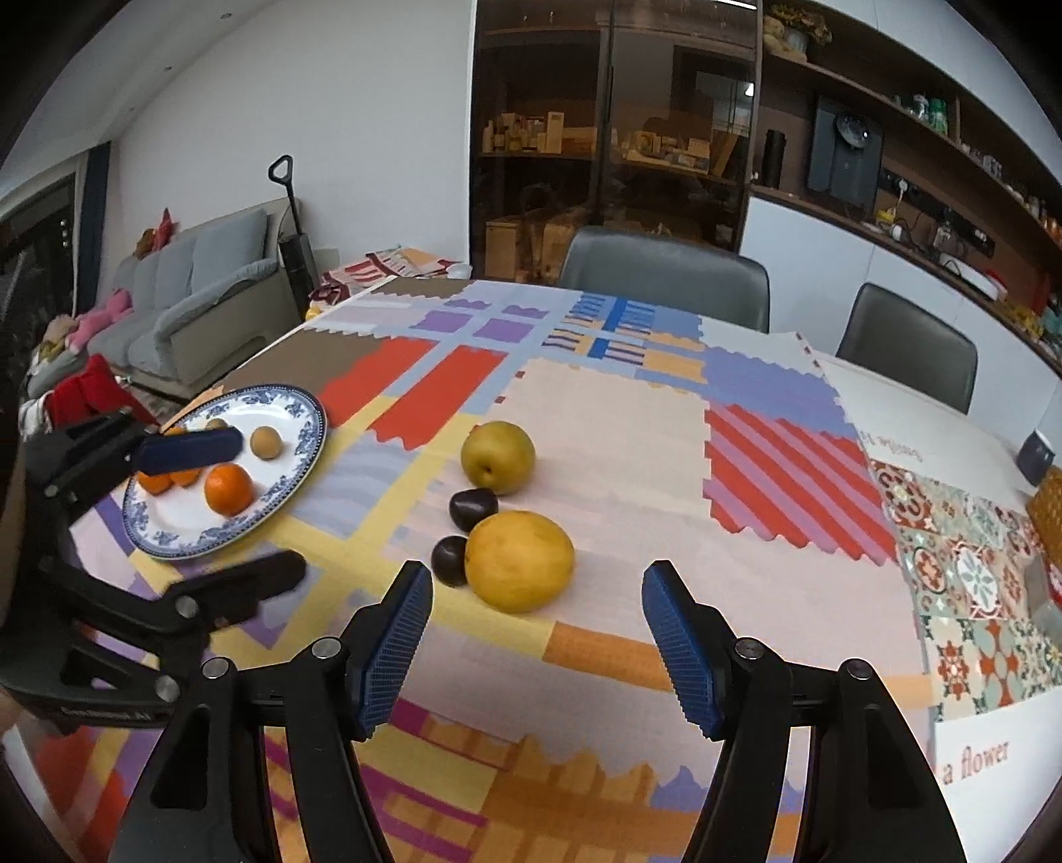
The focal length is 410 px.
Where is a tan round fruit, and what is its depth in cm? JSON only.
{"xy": [267, 442], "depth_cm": 27.3}
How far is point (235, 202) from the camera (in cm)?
156.3
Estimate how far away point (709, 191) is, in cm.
94.0
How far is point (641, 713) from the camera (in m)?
0.165
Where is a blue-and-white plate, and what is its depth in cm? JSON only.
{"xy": [303, 405], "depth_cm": 32.3}
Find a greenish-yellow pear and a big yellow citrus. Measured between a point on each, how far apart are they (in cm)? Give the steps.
Greenish-yellow pear: pixel (498, 457), depth ≈ 24.5 cm
Big yellow citrus: pixel (520, 561), depth ≈ 18.0 cm
Difference in the image plane ≈ 5.0 cm
Depth difference = 24.5 − 18.0 = 6.5 cm
Straight-line distance = √(difference in the image plane² + depth difference²) = √(5.0² + 6.5²) = 8.2 cm
